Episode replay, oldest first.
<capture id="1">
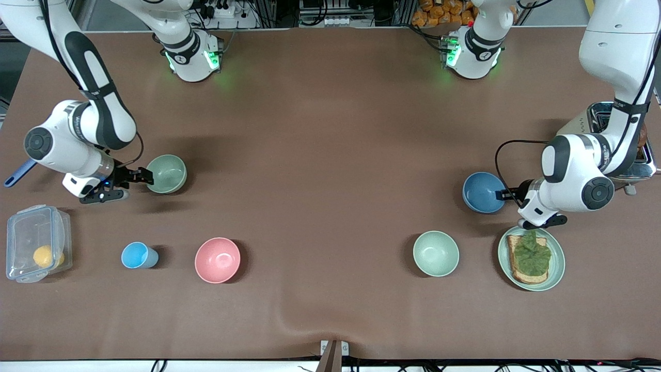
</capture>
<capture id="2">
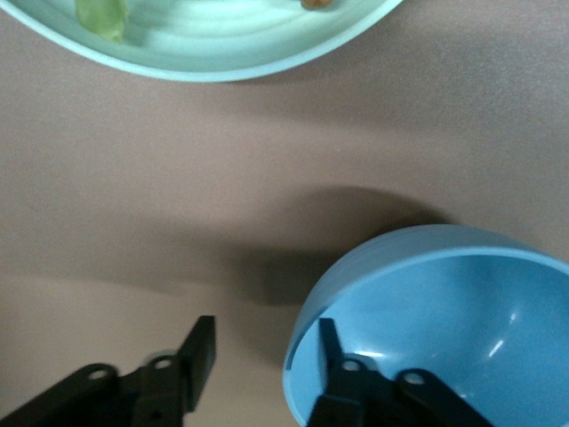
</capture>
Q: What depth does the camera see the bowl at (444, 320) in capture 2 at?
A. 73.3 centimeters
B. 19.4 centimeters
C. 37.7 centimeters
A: B. 19.4 centimeters
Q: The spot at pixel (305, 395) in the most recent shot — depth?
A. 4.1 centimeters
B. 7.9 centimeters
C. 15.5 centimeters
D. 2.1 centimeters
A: C. 15.5 centimeters
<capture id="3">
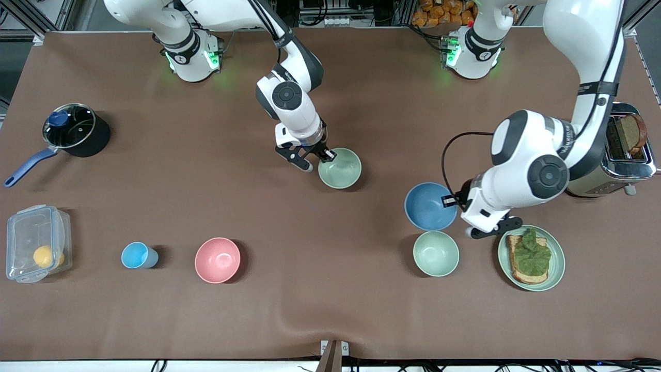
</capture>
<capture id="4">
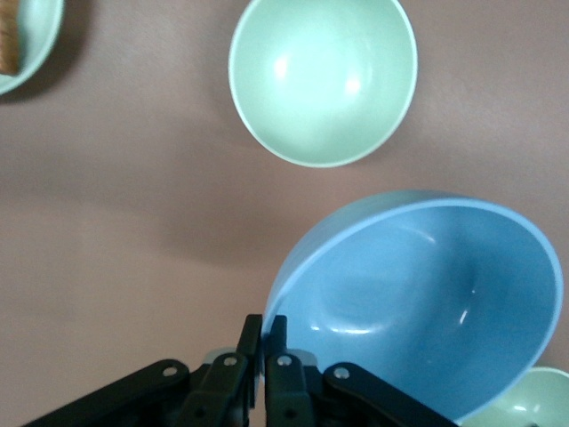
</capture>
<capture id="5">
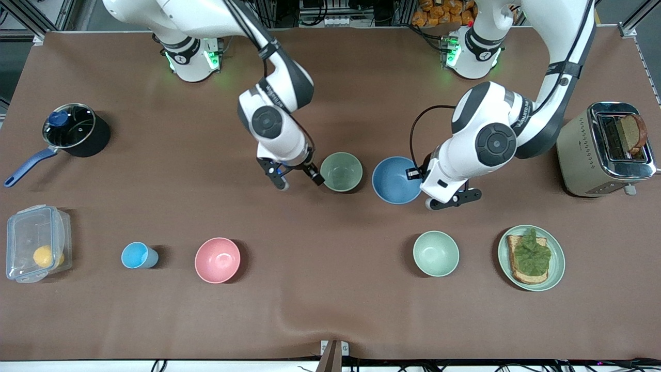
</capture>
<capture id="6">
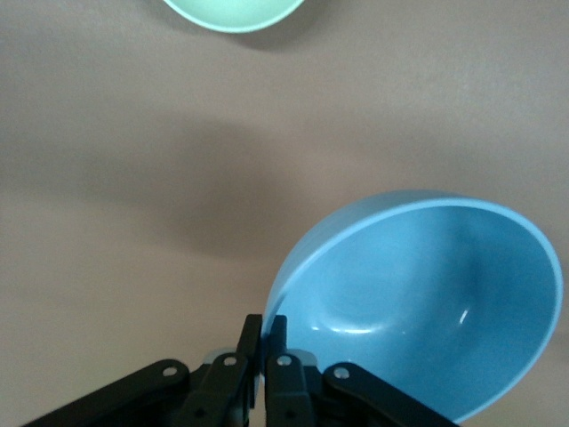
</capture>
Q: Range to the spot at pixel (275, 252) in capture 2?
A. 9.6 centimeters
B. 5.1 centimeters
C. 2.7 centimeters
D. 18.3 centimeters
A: D. 18.3 centimeters
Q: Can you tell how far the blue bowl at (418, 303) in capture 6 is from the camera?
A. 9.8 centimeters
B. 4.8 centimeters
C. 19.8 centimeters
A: C. 19.8 centimeters
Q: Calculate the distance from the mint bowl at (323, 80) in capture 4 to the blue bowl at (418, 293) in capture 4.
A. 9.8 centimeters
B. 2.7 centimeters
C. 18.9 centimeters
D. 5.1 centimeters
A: C. 18.9 centimeters
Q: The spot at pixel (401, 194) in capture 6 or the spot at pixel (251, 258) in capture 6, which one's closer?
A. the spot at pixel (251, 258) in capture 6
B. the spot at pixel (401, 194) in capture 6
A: B. the spot at pixel (401, 194) in capture 6
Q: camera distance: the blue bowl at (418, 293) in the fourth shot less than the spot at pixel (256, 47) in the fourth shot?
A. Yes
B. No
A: A. Yes
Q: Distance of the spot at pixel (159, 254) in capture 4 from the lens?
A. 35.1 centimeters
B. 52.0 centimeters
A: A. 35.1 centimeters
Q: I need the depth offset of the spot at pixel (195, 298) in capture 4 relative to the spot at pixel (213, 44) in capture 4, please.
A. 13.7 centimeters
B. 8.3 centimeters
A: B. 8.3 centimeters
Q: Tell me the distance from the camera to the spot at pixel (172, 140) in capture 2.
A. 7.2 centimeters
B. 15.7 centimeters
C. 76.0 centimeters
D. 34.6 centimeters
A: B. 15.7 centimeters
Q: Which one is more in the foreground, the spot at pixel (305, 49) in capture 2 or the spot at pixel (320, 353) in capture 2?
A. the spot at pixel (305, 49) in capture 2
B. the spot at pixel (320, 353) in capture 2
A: A. the spot at pixel (305, 49) in capture 2
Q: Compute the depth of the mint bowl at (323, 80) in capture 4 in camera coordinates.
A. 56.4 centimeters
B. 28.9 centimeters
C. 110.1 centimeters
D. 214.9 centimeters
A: B. 28.9 centimeters
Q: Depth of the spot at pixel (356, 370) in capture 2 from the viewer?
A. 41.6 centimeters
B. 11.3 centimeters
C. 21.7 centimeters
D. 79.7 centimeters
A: B. 11.3 centimeters
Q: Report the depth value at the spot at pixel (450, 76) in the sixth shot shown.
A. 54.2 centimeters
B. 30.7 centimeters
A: B. 30.7 centimeters
